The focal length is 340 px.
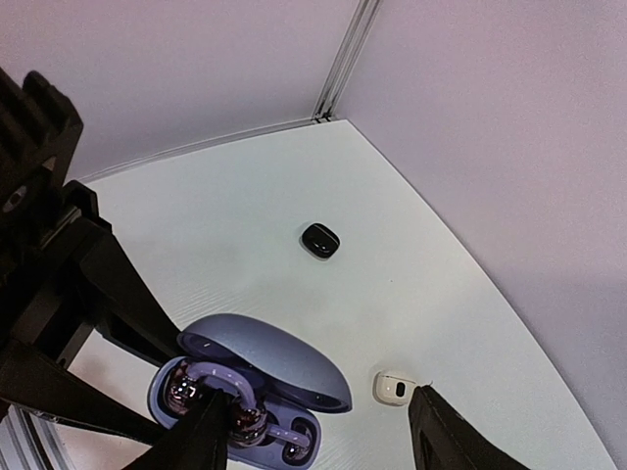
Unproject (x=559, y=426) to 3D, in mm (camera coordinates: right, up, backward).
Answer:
(448, -352, -426)

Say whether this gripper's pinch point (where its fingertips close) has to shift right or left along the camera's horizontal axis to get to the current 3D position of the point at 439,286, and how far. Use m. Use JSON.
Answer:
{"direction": "right", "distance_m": 0.206}

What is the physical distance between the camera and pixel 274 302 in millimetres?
424

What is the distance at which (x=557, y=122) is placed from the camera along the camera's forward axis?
394 millimetres

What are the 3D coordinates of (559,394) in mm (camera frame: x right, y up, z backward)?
(467, -305, -467)

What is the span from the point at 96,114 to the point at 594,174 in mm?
755

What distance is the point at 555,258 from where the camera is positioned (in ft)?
1.526

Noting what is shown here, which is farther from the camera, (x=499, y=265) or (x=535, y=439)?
(x=499, y=265)

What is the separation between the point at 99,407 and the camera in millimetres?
83

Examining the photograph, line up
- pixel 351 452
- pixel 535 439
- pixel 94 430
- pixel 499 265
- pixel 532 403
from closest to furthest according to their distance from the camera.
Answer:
pixel 94 430, pixel 351 452, pixel 535 439, pixel 532 403, pixel 499 265

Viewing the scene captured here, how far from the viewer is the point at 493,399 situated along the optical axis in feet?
1.404

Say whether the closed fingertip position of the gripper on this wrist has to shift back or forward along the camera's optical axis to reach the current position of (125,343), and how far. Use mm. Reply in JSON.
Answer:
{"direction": "forward", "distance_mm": 37}

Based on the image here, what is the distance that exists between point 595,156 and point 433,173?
0.310m

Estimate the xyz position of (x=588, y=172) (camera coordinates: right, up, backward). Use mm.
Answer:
(411, 92, -380)

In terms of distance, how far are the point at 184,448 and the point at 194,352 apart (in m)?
0.037

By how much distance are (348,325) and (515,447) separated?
34.9 centimetres

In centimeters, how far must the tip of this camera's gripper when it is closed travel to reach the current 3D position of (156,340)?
6.1

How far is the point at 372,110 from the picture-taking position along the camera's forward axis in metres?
0.666

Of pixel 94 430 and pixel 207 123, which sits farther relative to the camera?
pixel 207 123

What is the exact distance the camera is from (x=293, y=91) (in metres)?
0.660

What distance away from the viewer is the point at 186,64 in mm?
453

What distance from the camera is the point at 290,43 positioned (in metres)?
0.546

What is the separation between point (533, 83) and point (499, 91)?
0.203 feet

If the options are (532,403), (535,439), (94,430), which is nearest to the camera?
(94,430)

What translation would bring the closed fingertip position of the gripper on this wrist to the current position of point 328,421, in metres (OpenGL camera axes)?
(0.015, -0.168, -0.258)

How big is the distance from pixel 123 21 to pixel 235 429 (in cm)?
47.6

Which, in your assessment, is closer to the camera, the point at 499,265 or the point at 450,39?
the point at 450,39
